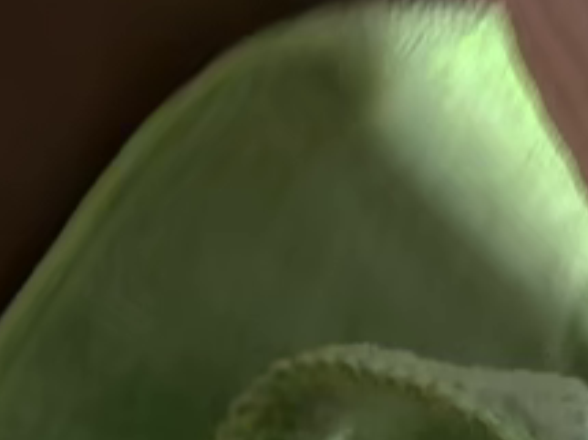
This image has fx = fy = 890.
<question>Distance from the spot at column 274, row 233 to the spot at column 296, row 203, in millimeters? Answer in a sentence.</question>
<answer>The 3D distance between the spot at column 296, row 203 and the spot at column 274, row 233 comes to 7 millimeters.</answer>
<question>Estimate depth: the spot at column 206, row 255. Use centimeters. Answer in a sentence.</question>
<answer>Looking through the camera, the spot at column 206, row 255 is about 15.2 centimeters away.</answer>
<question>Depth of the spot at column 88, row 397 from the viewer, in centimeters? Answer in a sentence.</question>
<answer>The distance between the lens and the spot at column 88, row 397 is 14.2 centimeters.</answer>
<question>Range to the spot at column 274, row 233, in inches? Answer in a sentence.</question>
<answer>The camera is separated from the spot at column 274, row 233 by 6.4 inches.</answer>
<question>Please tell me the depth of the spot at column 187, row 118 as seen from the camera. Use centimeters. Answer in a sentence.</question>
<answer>Seen from the camera, the spot at column 187, row 118 lies at a depth of 14.3 centimeters.</answer>
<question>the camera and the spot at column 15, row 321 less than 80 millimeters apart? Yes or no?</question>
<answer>no</answer>
